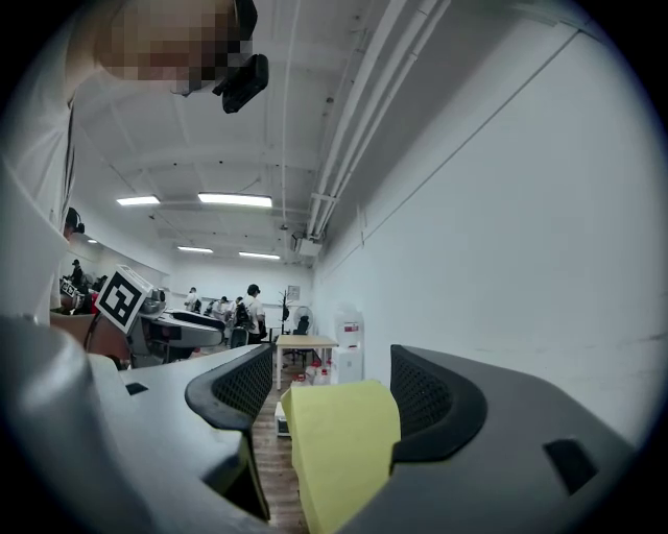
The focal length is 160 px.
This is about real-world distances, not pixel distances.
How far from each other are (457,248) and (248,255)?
4.926 m

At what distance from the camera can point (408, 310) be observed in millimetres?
1061

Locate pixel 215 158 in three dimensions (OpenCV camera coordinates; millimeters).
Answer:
(-2008, -1854, 1973)

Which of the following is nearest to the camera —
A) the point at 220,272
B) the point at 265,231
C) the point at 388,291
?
the point at 388,291

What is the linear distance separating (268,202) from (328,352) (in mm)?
2971

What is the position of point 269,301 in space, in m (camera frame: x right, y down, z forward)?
(-2.164, 1.173, 5.029)

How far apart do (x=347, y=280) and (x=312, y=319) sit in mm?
2690

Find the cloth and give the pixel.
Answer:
(346, 447)

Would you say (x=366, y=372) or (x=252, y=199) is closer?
(x=366, y=372)

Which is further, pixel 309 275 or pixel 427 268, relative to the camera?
pixel 309 275

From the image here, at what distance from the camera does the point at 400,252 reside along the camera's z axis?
123.3cm

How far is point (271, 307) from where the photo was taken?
196.34 inches

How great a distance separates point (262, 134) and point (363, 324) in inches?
115.76

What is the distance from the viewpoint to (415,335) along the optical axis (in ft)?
3.098

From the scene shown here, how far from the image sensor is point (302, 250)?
3.861 meters

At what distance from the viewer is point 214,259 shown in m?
4.811

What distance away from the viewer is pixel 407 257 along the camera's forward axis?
3.752 ft

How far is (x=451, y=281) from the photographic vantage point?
0.752m
